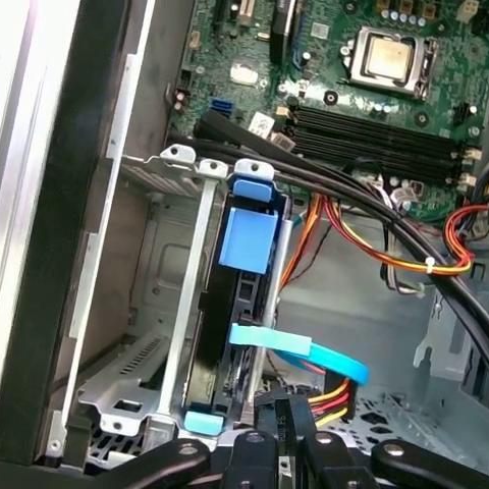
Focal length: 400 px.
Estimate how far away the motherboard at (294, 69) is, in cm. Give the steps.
True size: about 24.7 cm
Edges: (188, 44), (486, 115)
Size in pixels = sqrt((486 - 188)^2 + (115 - 44)^2) = 306 px
Depth = focal length * true size / size in pixels = 400 * 24.7 / 306 = 32.3 cm
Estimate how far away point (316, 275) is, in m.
0.34
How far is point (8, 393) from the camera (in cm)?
16.1
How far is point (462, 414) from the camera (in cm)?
27.8
